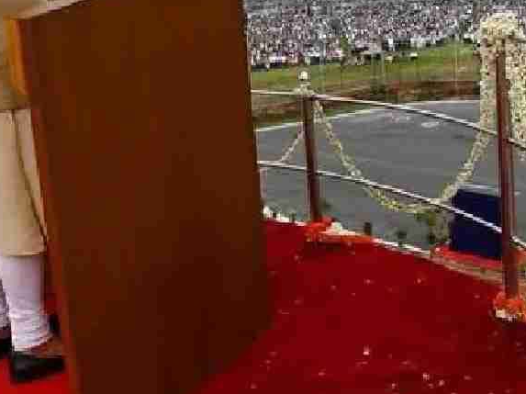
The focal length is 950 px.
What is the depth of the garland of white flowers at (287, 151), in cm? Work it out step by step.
Edges: (260, 171), (303, 132)
Real size ≈ 35.6 cm
Apparent size = sqrt((303 - 260)^2 + (171 - 132)^2) = 58 px
Distance = focal length * real size / apparent size = 950 * 35.6 / 58 = 583.1 cm
